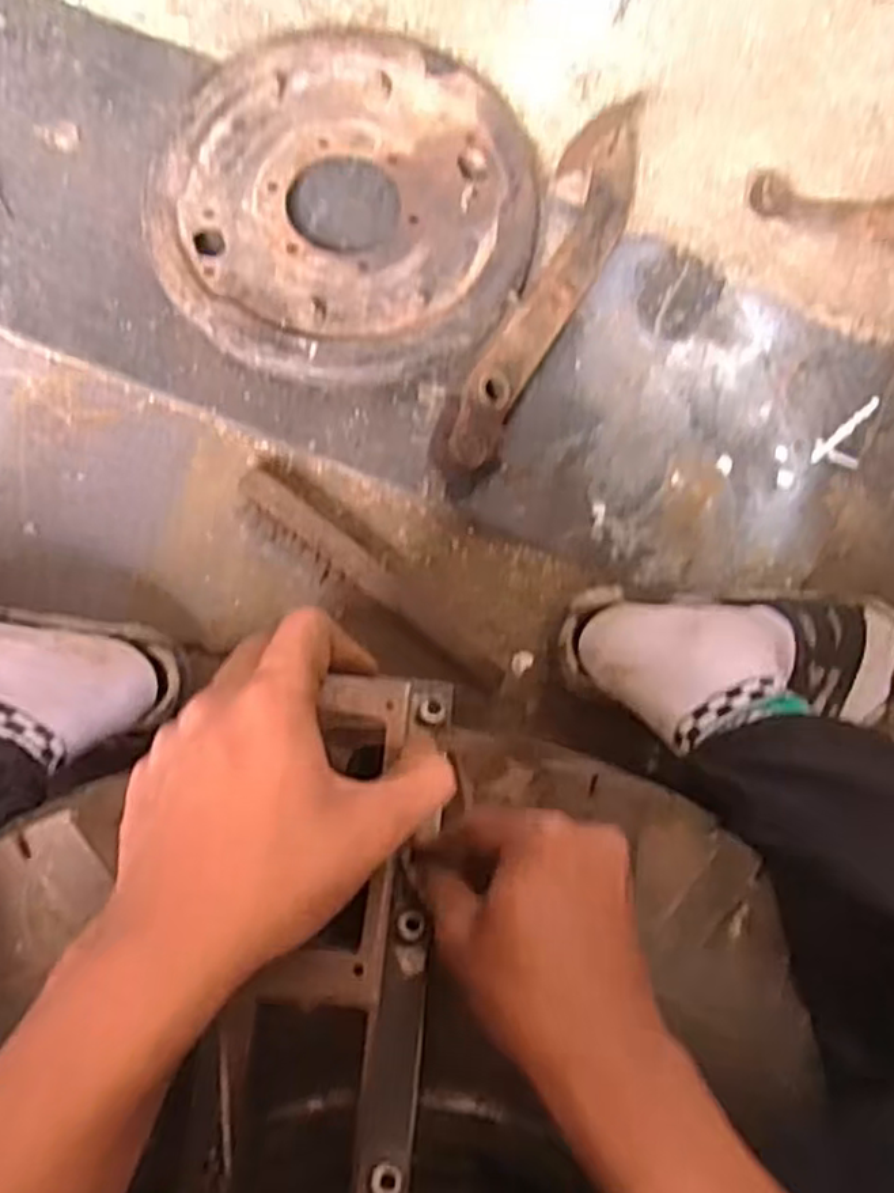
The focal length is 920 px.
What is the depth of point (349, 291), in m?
0.68
